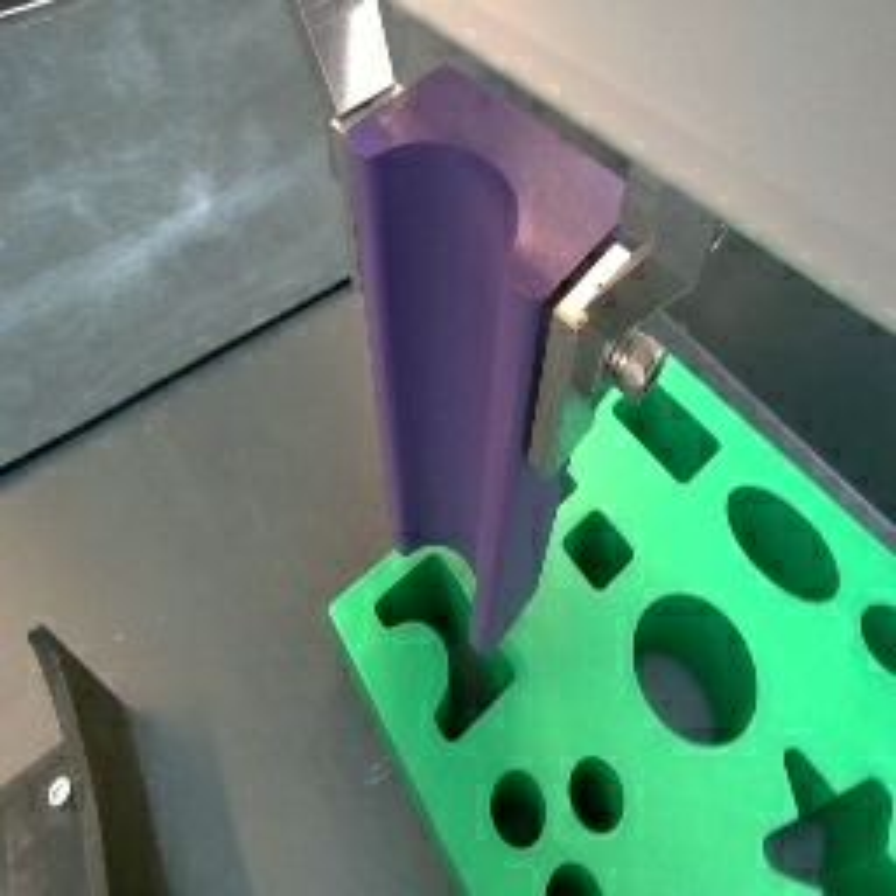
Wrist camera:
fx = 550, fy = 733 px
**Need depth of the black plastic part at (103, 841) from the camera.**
Somewhere near 20.9cm.

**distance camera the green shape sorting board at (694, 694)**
Approximately 27.7cm.

